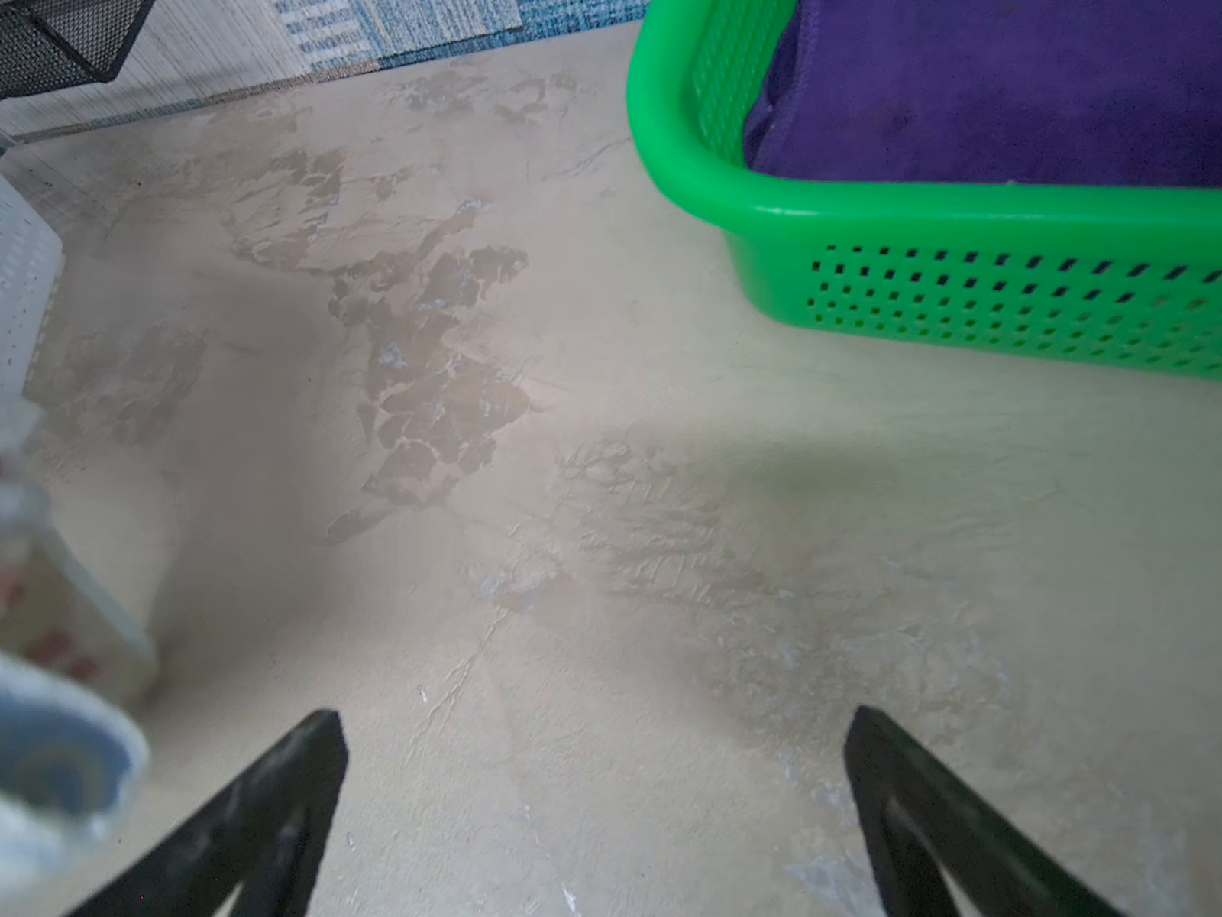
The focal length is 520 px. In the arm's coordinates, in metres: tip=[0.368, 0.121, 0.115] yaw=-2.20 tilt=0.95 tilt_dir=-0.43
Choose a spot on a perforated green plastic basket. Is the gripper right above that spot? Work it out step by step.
Perforated green plastic basket: pixel (1151, 278)
Where the gripper would land: (666, 735)
Gap right in the picture ≈ 0.142 m
Gap up in the picture ≈ 0.099 m
Picture right, in the arm's axes = (cos(yaw), sin(yaw)) = (cos(-2.20), sin(-2.20)) = (-0.589, -0.808)
Picture up, in the arm's axes = (-sin(yaw), cos(yaw)) = (0.808, -0.589)
Move = gap right * picture right + gap up * picture up = 0.142 * (-0.589, -0.808) + 0.099 * (0.808, -0.589) = (-0.004, -0.173) m
Target = tip + move = (0.368, 0.121) + (-0.004, -0.173) = (0.364, -0.052) m
Distance to move = sqrt((-0.004)^2 + (-0.173)^2) = 0.173 m
Lined up (within 0.02 m)? 0.173 >= 0.02, so no
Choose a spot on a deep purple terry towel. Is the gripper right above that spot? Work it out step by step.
Deep purple terry towel: pixel (1181, 93)
Where the gripper would land: (666, 735)
Gap right in the picture ≈ 0.184 m
Gap up in the picture ≈ 0.171 m
Picture right, in the arm's axes = (cos(yaw), sin(yaw)) = (cos(-2.20), sin(-2.20)) = (-0.589, -0.808)
Picture up, in the arm's axes = (-sin(yaw), cos(yaw)) = (0.808, -0.589)
Move = gap right * picture right + gap up * picture up = 0.184 * (-0.589, -0.808) + 0.171 * (0.808, -0.589) = (0.030, -0.249) m
Target = tip + move = (0.368, 0.121) + (0.030, -0.249) = (0.398, -0.128) m
Distance to move = sqrt(0.030^2 + (-0.249)^2) = 0.251 m
Lined up (within 0.02 m)? 0.251 >= 0.02, so no
